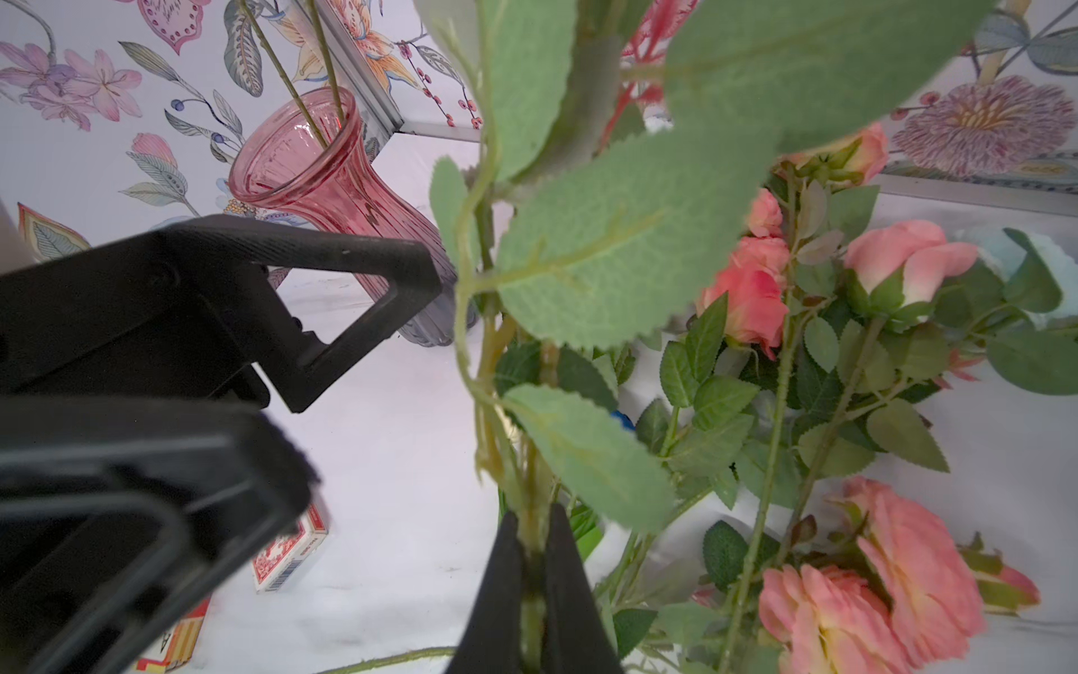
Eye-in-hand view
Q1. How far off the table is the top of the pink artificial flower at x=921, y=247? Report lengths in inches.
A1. 2.8 in

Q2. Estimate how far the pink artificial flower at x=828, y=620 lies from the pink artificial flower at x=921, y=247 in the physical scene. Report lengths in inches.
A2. 8.0 in

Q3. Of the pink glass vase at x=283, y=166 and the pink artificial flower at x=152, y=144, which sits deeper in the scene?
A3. The pink artificial flower

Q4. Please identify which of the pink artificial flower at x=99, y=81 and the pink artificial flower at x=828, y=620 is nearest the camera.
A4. The pink artificial flower at x=828, y=620

